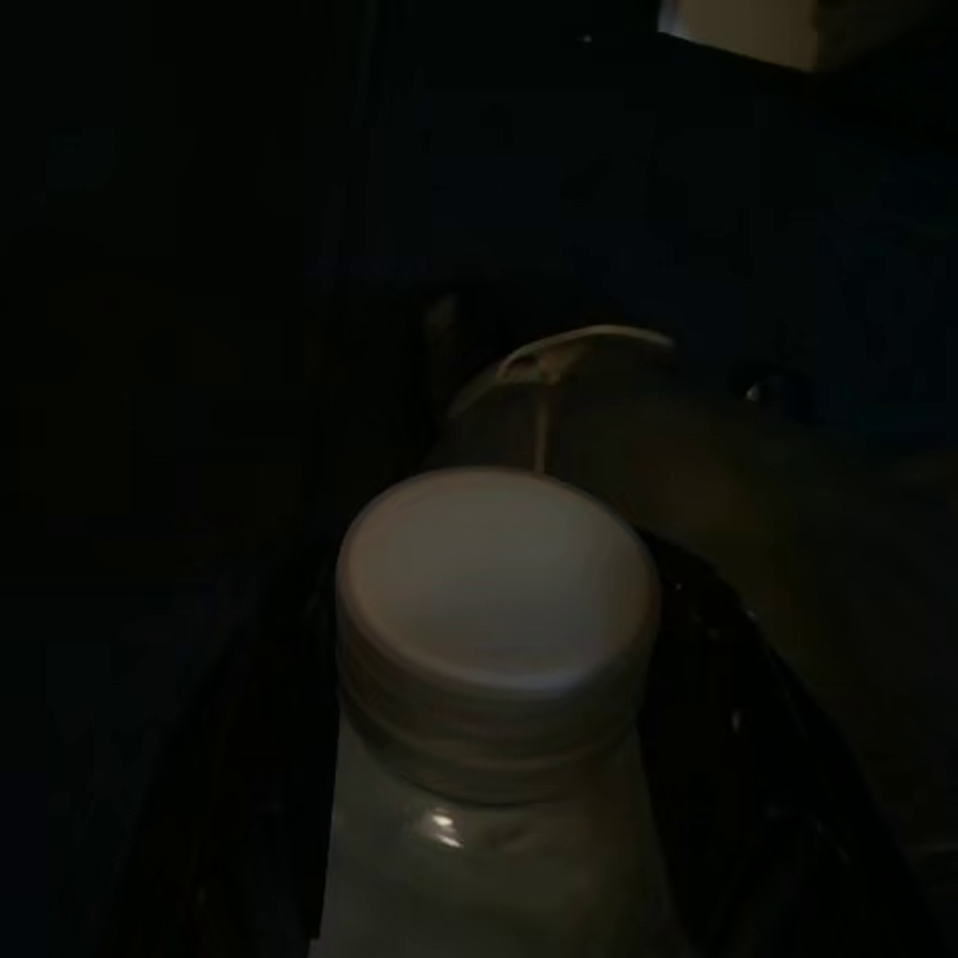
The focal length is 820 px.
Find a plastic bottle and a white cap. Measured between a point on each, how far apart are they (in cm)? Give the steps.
Plastic bottle: pixel (497, 804), depth: about 8.6 cm
White cap: pixel (497, 601), depth: about 8.5 cm
Difference across the image: about 2.2 cm
Depth difference = 8.6 - 8.5 = 0.1 cm
Distance = sqrt(difference across the image^2 + depth difference^2) = sqrt(2.2^2 + 0.1^2) = 2.2 cm
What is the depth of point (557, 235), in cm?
55.2
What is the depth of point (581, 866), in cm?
9.2
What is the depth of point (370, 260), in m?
0.531
